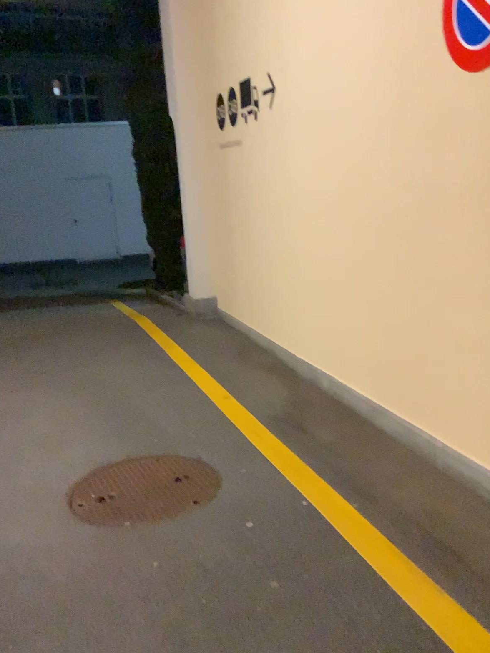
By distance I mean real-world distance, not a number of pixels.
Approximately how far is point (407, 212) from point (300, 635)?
2043 millimetres

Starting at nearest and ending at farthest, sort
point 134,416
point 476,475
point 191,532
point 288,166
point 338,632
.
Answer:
point 338,632 → point 191,532 → point 476,475 → point 134,416 → point 288,166

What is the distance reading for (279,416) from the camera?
13.4 ft

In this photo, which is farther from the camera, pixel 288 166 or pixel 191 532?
pixel 288 166

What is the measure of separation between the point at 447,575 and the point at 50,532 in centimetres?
168

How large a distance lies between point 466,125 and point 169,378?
292 centimetres

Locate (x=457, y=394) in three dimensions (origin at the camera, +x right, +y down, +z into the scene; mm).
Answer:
(984, 316, 3067)

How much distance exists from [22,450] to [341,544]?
2072mm

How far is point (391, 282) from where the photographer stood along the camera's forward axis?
353cm

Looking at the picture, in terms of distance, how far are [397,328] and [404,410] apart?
45 centimetres

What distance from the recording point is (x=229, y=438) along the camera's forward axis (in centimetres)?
382

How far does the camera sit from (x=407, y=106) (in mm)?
3138

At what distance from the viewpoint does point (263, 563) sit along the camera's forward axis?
254cm

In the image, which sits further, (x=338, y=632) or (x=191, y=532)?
(x=191, y=532)

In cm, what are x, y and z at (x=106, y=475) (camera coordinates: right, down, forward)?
(-72, 78, 343)

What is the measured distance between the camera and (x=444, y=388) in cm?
317

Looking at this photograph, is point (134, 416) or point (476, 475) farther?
point (134, 416)

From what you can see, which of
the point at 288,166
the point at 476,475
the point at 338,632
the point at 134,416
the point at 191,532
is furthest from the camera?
the point at 288,166

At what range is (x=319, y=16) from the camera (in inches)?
154

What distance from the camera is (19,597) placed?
7.94 ft

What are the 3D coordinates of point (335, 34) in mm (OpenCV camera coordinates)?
(506, -1635, 3759)

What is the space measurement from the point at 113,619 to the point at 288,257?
316 centimetres

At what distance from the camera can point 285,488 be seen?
3.15 metres
